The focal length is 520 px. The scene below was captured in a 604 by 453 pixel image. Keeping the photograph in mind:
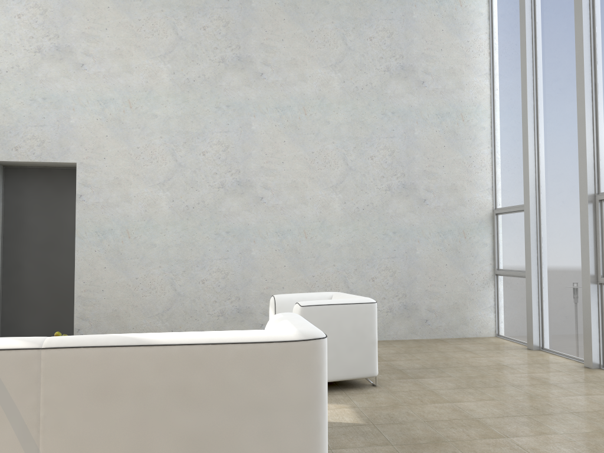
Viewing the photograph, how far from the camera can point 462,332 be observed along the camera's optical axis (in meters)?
6.56

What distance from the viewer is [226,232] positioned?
6143 millimetres

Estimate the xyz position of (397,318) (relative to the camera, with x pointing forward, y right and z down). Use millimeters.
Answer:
(6433, 1179, 1128)

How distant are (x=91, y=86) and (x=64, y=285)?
2.34 meters

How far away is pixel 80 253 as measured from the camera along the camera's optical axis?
231 inches

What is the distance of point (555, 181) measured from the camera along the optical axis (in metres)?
5.53

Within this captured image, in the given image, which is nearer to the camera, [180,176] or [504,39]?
[180,176]

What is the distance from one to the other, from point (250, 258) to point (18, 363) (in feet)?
13.0

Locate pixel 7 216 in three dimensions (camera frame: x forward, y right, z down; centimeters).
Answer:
(609, -343, -12)

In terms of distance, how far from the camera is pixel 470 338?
652cm

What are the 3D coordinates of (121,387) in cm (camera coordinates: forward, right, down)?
(234, -81, 72)

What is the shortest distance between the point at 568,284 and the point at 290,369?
3.98 meters

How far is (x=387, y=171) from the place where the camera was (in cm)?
650

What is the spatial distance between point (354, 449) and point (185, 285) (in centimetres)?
359

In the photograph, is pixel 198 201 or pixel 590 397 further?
pixel 198 201

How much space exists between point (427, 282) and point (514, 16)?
3386 millimetres

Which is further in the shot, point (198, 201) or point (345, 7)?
point (345, 7)

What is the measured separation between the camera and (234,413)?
2.41 meters

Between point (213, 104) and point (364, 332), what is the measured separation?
342 cm

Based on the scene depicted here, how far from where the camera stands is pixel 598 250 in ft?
15.9

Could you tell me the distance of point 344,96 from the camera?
645 centimetres

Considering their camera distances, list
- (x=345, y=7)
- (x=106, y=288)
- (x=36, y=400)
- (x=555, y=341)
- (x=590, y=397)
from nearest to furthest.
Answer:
1. (x=36, y=400)
2. (x=590, y=397)
3. (x=555, y=341)
4. (x=106, y=288)
5. (x=345, y=7)

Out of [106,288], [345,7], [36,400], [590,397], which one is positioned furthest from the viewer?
[345,7]
